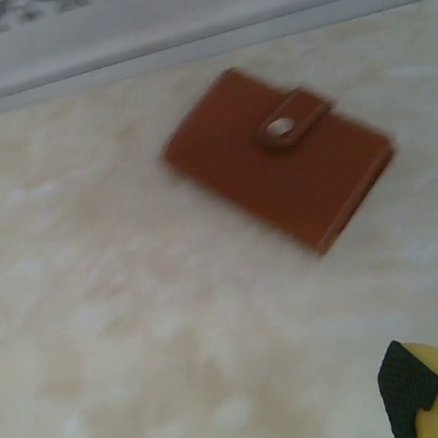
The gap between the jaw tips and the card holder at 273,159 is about 15.8 centimetres.
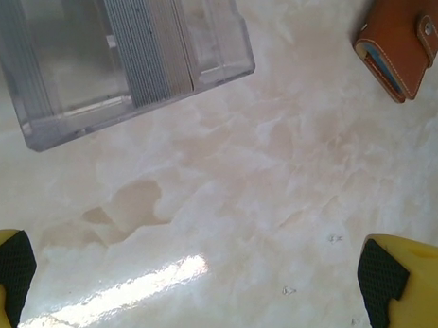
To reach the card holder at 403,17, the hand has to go right.
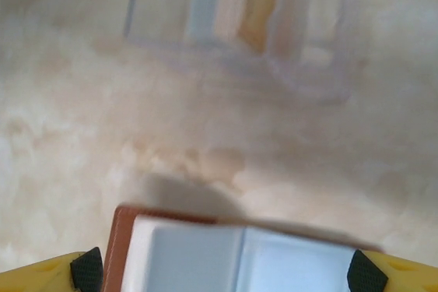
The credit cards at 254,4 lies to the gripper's right.
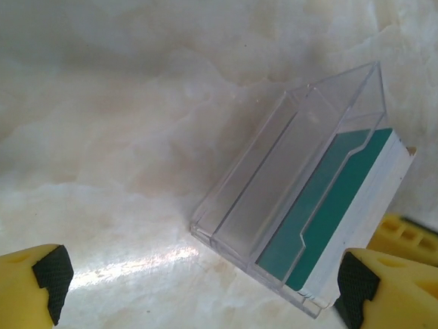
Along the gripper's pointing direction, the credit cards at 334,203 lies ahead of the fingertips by 4.2 centimetres.
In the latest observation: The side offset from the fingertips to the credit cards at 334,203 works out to 6.0 centimetres to the right.
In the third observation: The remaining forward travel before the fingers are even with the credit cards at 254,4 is 8.3 centimetres.
